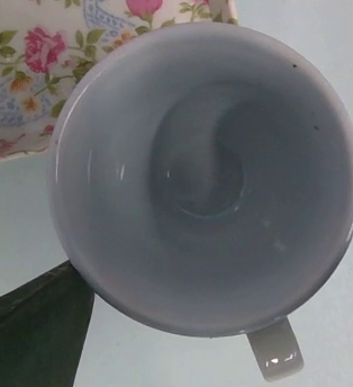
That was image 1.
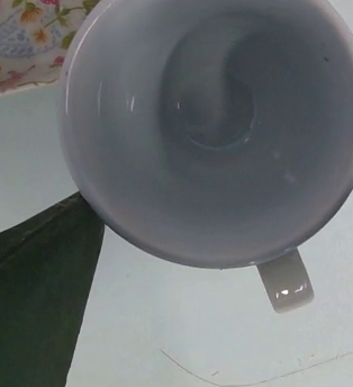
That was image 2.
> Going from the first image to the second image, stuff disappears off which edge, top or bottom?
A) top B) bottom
A
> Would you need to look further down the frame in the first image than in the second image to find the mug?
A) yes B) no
A
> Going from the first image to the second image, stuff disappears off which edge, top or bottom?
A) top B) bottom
A
